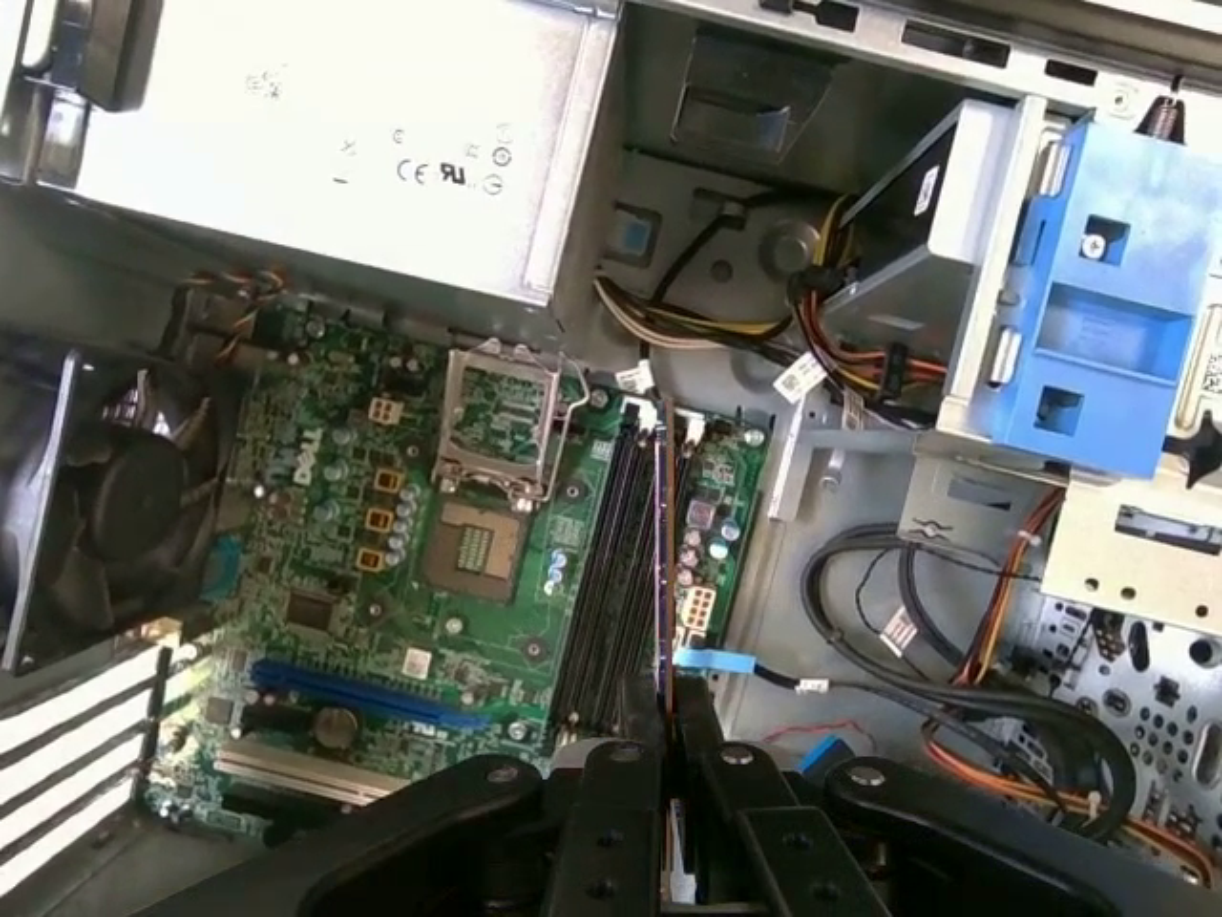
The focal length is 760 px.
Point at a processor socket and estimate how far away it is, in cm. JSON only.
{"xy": [478, 554], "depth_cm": 34.2}
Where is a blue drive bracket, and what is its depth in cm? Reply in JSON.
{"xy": [1106, 325], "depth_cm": 19.0}
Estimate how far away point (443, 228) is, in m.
0.20
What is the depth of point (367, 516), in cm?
33.5
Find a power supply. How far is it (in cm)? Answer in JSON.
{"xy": [325, 134], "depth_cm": 19.6}
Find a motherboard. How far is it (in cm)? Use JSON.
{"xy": [325, 575], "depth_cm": 34.4}
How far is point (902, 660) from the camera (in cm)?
34.8
